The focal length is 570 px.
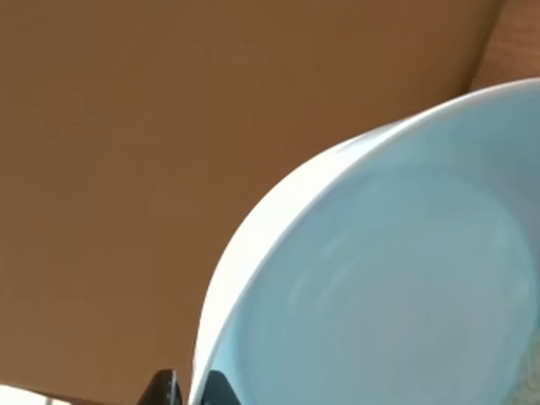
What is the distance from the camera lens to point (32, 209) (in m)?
0.467

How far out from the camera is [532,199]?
0.451 feet

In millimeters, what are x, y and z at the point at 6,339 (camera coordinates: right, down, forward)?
(-249, 130, 503)

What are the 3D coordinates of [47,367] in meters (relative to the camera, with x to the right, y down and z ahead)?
(-0.215, 0.160, 0.521)

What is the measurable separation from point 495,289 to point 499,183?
28 millimetres

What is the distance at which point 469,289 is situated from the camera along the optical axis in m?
0.145

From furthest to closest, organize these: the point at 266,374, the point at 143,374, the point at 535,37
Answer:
1. the point at 143,374
2. the point at 535,37
3. the point at 266,374

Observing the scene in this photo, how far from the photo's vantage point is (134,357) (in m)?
0.535

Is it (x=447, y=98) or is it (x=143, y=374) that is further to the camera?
(x=143, y=374)

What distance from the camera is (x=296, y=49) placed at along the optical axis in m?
0.464

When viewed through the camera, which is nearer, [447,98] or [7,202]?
[7,202]

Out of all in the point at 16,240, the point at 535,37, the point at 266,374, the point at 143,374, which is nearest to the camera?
the point at 266,374

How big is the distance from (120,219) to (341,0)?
0.848 feet

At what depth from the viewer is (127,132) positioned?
46.1cm

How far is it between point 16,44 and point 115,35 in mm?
78

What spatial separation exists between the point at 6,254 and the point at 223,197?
20.0 centimetres

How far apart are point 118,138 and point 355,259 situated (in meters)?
0.367

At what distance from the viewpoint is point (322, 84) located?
479mm

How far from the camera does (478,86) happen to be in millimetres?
485

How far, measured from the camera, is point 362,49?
1.558ft

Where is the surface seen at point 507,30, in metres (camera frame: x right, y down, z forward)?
(0.183, -0.134, 0.464)

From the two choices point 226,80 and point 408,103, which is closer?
point 226,80
